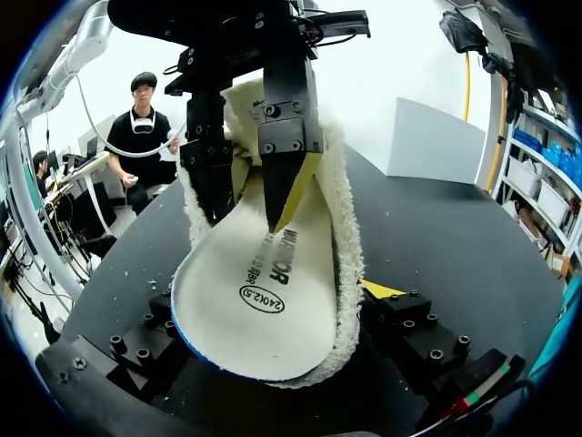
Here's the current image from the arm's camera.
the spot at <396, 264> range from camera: 14.1 centimeters
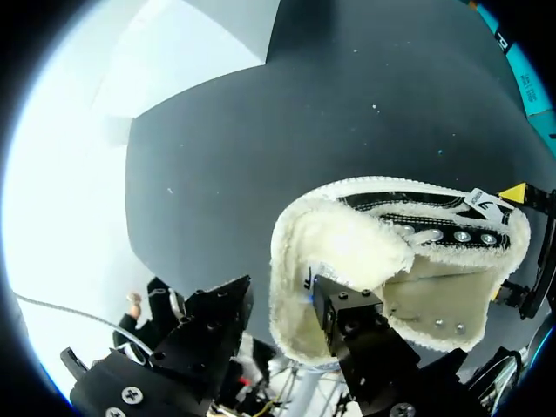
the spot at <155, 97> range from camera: 23.5 centimeters
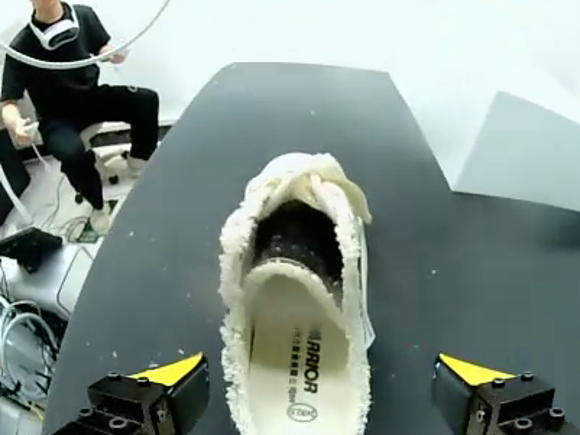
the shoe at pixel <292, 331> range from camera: 18.5 centimeters
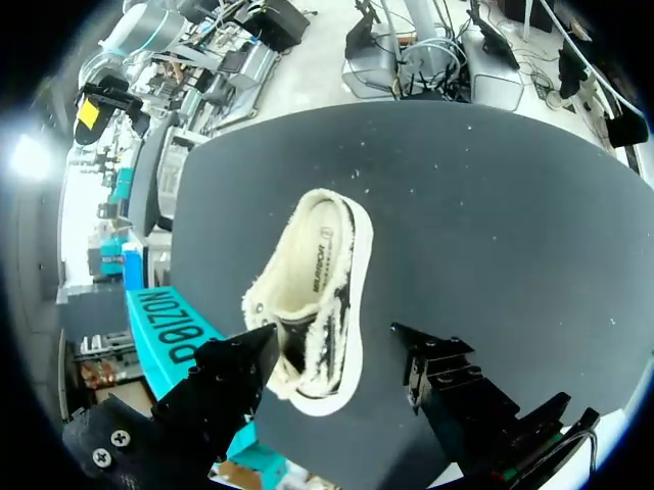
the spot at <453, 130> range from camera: 17.8 centimeters
